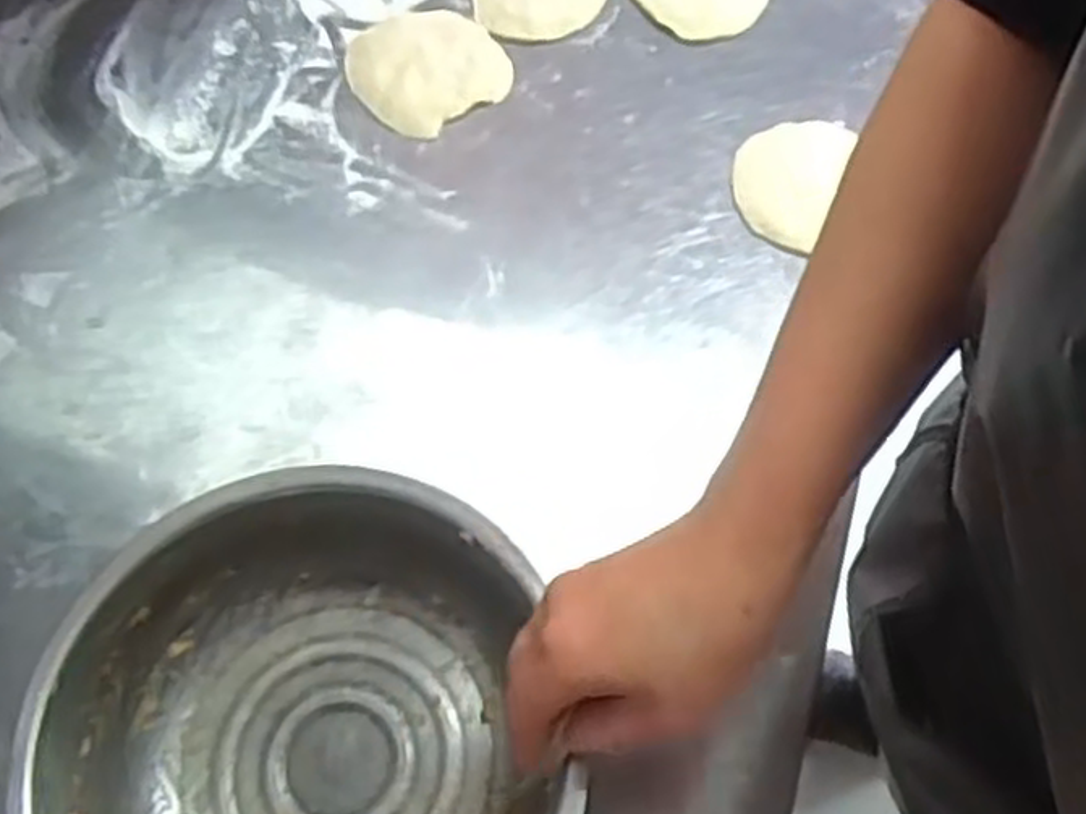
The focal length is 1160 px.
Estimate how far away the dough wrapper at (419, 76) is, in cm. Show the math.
Edges: (344, 72), (514, 72)
Actual span ≈ 11.0 cm
Span in the image = 514 - 344 = 170 px
Depth = focal length · actual span / span in the image = 1160 · 11.0 / 170 = 75.1 cm
